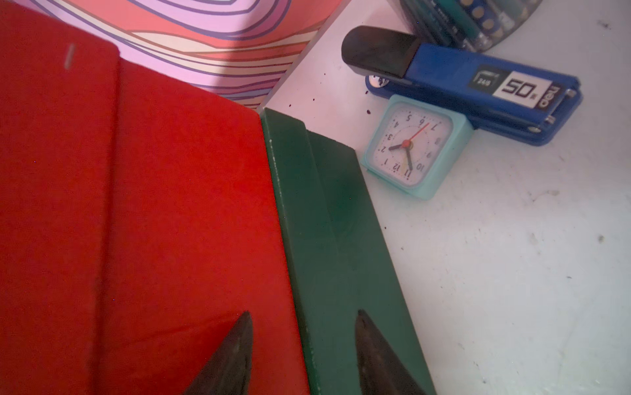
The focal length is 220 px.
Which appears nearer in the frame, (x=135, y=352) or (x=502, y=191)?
(x=135, y=352)

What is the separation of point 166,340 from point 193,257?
1.15 inches

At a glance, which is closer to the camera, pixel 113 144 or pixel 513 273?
pixel 113 144

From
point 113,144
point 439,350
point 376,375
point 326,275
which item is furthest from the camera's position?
point 439,350

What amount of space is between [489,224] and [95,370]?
8.40 inches

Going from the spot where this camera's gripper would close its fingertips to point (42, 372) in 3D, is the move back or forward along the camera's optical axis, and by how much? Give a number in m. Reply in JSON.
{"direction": "back", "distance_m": 0.034}

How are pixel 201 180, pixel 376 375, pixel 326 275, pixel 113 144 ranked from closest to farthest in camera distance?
pixel 376 375 → pixel 113 144 → pixel 201 180 → pixel 326 275

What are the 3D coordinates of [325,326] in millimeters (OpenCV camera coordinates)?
(11, 66, 122)

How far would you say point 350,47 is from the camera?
7.24 inches

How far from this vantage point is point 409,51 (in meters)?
0.154

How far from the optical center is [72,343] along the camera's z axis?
0.066 m

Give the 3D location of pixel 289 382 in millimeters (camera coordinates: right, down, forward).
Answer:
(-8, 81, 104)

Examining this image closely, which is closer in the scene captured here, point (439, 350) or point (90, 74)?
point (90, 74)

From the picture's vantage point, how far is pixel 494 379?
0.145 meters

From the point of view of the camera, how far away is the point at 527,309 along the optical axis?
138 mm

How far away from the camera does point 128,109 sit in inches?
4.00

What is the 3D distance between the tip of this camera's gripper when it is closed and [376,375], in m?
0.034

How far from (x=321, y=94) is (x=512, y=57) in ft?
0.605

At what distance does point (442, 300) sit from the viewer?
0.559ft

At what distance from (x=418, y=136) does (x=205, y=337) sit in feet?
0.572

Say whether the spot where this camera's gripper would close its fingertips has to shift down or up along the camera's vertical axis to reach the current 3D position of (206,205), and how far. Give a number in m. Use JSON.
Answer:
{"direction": "up", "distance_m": 0.047}

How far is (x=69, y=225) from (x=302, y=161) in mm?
123

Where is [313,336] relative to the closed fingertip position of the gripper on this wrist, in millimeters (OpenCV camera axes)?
(4, 16, 19)

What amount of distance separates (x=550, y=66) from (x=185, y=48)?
0.389 metres

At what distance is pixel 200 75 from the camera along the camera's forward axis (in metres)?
0.355

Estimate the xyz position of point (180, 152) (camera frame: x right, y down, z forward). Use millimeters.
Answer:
(-63, -21, 111)

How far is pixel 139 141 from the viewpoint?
100 mm
